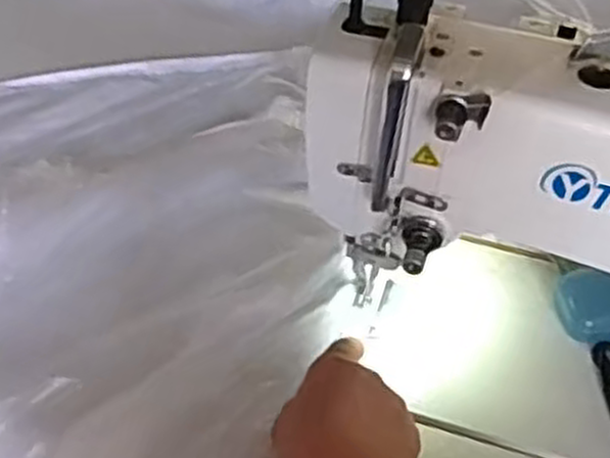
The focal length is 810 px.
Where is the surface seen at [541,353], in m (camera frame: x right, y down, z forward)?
(0.170, 0.090, 0.588)

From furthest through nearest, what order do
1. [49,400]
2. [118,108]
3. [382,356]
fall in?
[118,108], [382,356], [49,400]

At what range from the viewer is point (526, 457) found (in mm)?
526

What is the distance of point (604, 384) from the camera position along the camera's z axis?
0.56 metres

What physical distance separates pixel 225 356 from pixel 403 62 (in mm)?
242

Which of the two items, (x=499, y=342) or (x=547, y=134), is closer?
(x=547, y=134)

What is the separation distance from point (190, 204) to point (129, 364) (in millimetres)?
170

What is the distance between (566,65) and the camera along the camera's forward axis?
0.44 metres

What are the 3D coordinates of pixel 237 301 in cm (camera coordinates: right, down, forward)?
(-4.9, 5.2, 58.0)

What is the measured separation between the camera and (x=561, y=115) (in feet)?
1.37

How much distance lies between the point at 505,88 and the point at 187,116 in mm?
411

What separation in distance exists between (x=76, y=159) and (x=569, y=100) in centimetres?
44.3

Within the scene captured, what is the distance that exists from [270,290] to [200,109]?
10.12 inches

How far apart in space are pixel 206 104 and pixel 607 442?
0.46 metres

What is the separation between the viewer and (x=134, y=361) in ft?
1.77

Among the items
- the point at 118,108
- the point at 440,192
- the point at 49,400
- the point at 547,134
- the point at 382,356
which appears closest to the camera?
the point at 547,134

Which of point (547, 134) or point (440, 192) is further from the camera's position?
point (440, 192)

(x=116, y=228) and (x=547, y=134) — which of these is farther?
(x=116, y=228)

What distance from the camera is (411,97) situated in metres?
0.44

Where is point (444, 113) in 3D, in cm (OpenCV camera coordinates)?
(7.1, -5.8, 41.6)

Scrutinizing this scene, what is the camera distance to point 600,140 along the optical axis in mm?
416

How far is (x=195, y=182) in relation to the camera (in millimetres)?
679

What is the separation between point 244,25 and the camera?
1.07 metres
